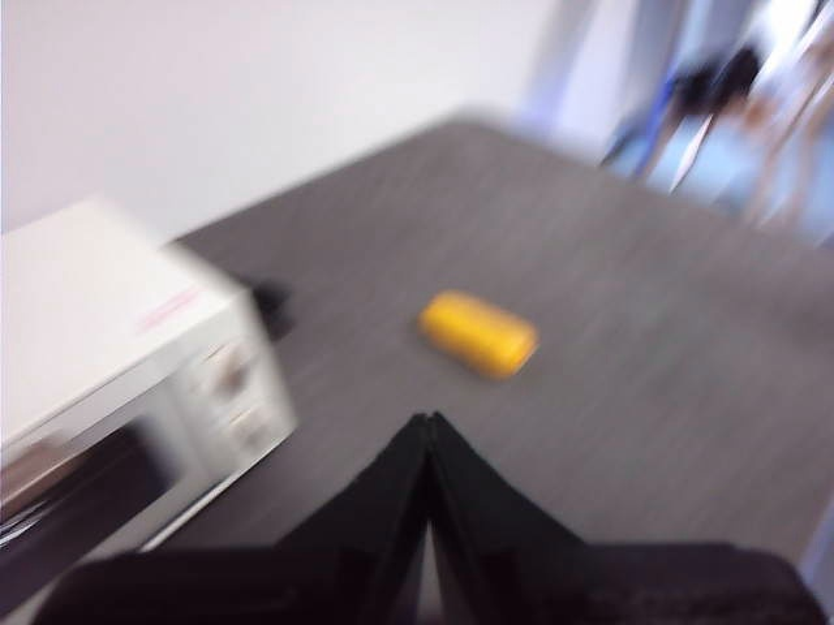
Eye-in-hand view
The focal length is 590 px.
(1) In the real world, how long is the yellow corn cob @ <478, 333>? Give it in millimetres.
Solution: 135 millimeters
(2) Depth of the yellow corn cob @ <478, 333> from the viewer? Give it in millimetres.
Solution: 624 millimeters
